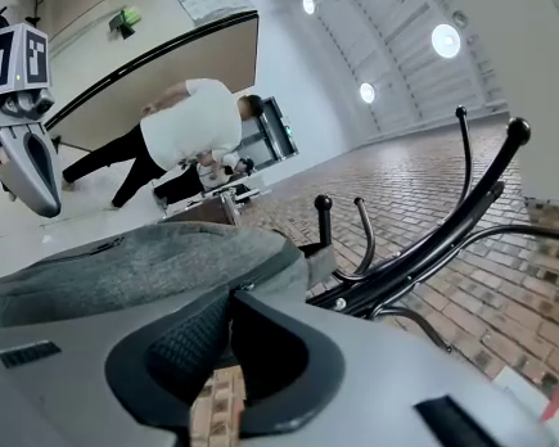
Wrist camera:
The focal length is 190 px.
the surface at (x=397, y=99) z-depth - 348.0 centimeters
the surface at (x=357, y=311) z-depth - 22.9 centimeters
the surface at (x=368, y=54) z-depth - 334.2 centimeters
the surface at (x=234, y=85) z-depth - 139.5 centimeters
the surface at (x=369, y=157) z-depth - 302.6 centimeters
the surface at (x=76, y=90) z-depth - 60.6 centimeters
